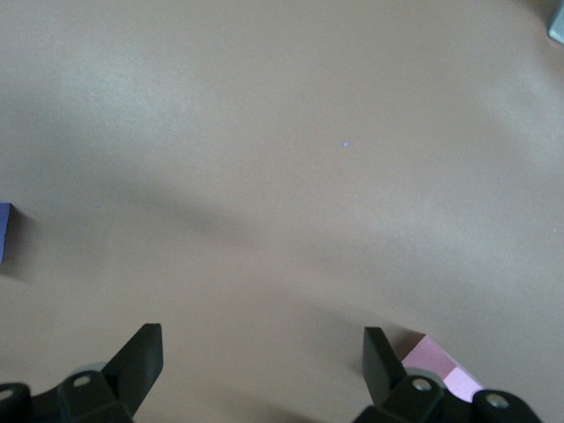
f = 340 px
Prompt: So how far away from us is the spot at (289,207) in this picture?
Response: About 32.2 cm.

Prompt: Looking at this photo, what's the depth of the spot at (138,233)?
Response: About 32.2 cm.

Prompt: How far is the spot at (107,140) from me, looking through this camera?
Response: About 31.3 cm.

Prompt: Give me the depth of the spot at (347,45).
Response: About 30.7 cm.

